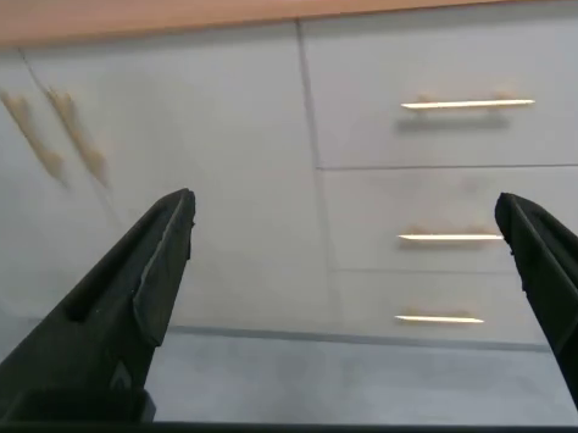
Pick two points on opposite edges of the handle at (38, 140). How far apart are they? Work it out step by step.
Actual size ≈ 12.8 cm
Endpoints: (11, 97), (60, 174)
Apparent size = √((60 - 11)² + (174 - 97)²) = 91 px
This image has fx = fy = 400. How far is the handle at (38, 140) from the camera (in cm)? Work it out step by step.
Depth = focal length · actual size / apparent size = 400 · 12.8 / 91 = 56.3 cm
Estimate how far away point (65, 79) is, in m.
0.514
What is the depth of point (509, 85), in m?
0.461
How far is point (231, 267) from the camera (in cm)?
74.3
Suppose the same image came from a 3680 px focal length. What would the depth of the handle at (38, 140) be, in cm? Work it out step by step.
Depth = focal length · actual size / apparent size = 3680 · 12.8 / 91 = 517.6 cm
